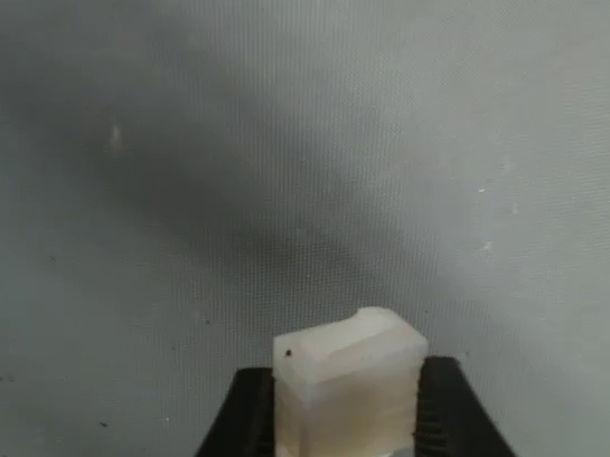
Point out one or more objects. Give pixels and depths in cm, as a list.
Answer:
- white terminal (348, 409): 11.8 cm

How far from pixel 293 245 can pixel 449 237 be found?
1.53 inches

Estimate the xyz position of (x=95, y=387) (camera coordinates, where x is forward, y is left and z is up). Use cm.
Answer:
(18.6, 5.6, -4.3)

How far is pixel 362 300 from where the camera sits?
6.91 inches

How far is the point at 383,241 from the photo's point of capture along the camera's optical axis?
0.169 meters

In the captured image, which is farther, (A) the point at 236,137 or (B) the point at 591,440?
(B) the point at 591,440

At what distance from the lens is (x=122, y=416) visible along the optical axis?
0.620ft

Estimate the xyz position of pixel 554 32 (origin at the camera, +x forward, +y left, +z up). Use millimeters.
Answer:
(150, -55, 43)

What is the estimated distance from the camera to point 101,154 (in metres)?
0.161

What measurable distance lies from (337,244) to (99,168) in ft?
0.197

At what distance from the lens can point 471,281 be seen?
0.173 metres

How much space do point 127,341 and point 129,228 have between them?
0.106 ft

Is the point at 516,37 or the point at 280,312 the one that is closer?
the point at 516,37

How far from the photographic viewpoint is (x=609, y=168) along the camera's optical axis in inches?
6.37

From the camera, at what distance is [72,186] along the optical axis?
0.538 feet

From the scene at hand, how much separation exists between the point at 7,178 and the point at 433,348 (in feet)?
0.376

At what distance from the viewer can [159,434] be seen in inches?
7.53
